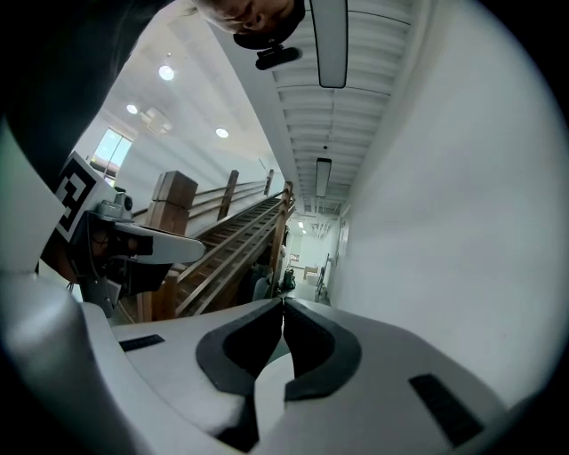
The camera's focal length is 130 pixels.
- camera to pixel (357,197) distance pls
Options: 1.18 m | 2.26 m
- 2.26 m
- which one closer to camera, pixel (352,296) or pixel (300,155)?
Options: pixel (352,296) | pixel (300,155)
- pixel (352,296)
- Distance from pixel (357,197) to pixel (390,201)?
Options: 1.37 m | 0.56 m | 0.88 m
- 1.37 m
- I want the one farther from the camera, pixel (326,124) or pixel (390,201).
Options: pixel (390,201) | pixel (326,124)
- pixel (326,124)
